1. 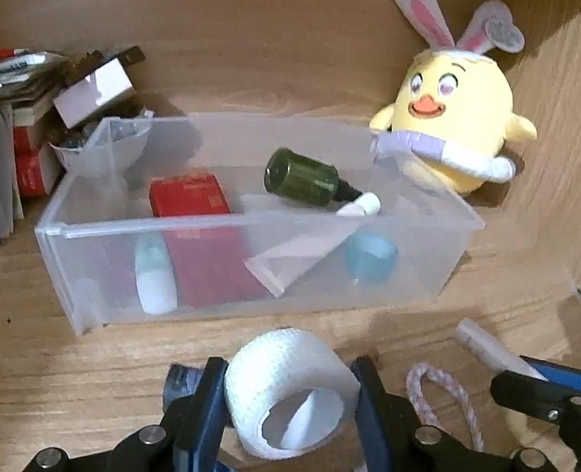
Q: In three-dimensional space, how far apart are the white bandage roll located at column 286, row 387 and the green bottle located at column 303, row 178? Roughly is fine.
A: 22 cm
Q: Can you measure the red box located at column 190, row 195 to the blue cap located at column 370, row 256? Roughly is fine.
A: 15 cm
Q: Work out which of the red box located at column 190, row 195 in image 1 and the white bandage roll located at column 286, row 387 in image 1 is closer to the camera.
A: the white bandage roll
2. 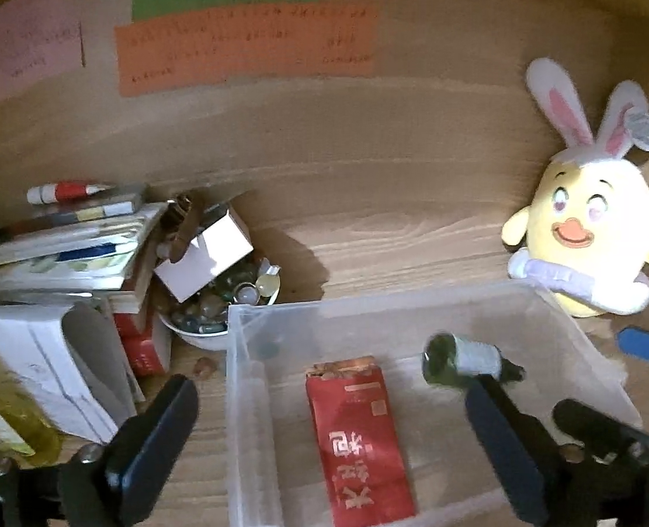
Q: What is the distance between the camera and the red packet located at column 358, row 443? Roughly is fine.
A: 22 cm
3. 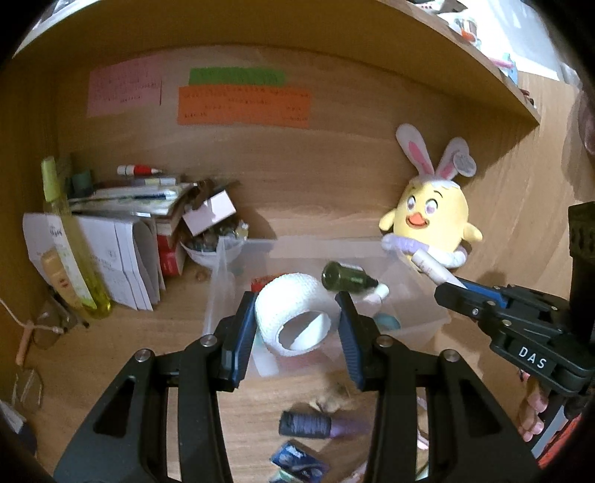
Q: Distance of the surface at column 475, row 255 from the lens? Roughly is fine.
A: 35 cm
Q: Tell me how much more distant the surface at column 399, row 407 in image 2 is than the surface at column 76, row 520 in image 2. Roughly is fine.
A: 21 cm
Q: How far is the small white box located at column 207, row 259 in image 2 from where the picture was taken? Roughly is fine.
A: 25 cm
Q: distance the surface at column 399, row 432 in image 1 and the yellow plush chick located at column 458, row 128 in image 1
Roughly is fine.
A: 33 cm
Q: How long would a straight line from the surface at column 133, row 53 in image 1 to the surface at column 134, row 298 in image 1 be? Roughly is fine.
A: 26 cm
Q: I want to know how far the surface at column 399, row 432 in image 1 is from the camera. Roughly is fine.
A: 8 cm
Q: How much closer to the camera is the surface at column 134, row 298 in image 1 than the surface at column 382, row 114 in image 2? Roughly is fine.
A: 11 cm
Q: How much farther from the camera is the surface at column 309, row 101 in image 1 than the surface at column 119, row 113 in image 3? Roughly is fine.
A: 19 cm
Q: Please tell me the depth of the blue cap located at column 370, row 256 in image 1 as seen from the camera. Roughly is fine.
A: 20 cm
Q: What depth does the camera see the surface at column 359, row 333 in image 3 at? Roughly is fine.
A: 9 cm
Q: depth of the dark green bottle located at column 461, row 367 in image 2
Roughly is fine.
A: 23 cm
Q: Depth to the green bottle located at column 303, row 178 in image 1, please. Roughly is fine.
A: 30 cm
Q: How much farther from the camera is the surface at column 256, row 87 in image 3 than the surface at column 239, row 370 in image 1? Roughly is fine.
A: 18 cm
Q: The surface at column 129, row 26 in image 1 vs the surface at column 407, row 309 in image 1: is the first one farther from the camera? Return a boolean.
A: true
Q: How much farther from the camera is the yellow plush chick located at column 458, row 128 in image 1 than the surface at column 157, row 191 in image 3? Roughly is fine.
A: 9 cm
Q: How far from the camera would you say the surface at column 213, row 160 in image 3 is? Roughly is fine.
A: 33 cm
